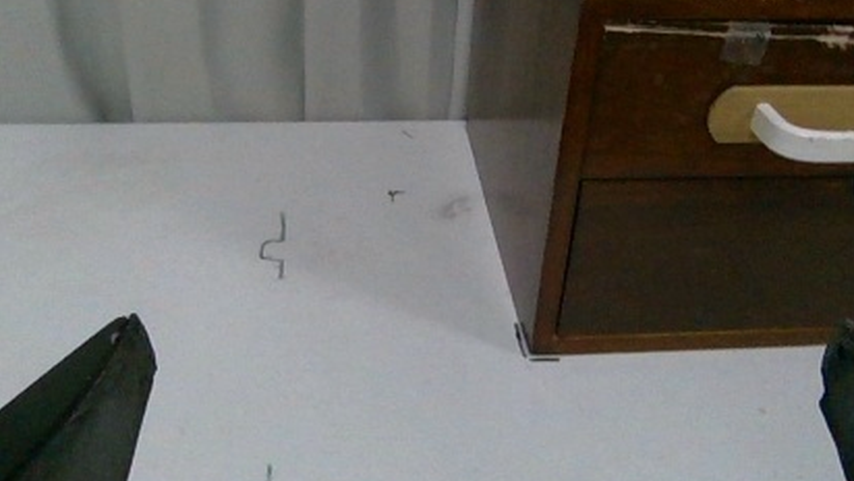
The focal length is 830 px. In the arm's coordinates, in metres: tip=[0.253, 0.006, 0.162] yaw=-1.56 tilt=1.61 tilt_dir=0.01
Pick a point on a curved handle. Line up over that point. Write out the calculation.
Curved handle: pixel (794, 142)
Spot straight below the gripper: below the picture
Gap right in the picture ≈ 0.173 m
Gap up in the picture ≈ 0.244 m
Picture right, in the arm's axes = (cos(yaw), sin(yaw)) = (cos(-1.56), sin(-1.56)) = (0.011, -1.000)
Picture up, in the arm's axes = (-sin(yaw), cos(yaw)) = (1.000, 0.011)
Move = gap right × picture right + gap up × picture up = 0.173 × (0.011, -1.000) + 0.244 × (1.000, 0.011) = (0.246, -0.170) m
Goal = tip + move = (0.253, 0.006) + (0.246, -0.170) = (0.499, -0.164) m
Length of the move = √(0.246² + (-0.170)²) = 0.299 m
Lined up to begin with (within 0.02 m)? 0.299 ≥ 0.02, so no
